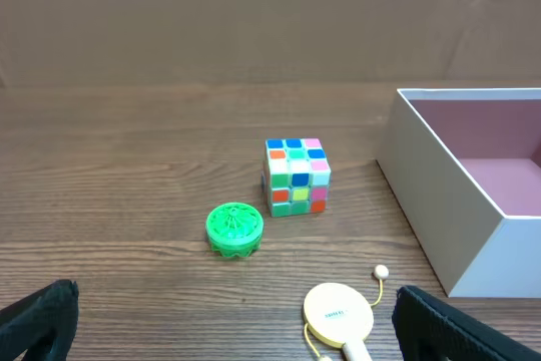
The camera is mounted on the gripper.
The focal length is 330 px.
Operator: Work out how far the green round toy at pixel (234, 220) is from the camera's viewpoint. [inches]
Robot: Approx. 12 in
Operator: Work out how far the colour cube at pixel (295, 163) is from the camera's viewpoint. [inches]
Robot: Approx. 12 in
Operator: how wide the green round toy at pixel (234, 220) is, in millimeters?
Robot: Approx. 49 mm
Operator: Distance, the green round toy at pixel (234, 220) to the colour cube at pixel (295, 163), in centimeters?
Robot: Approx. 8 cm
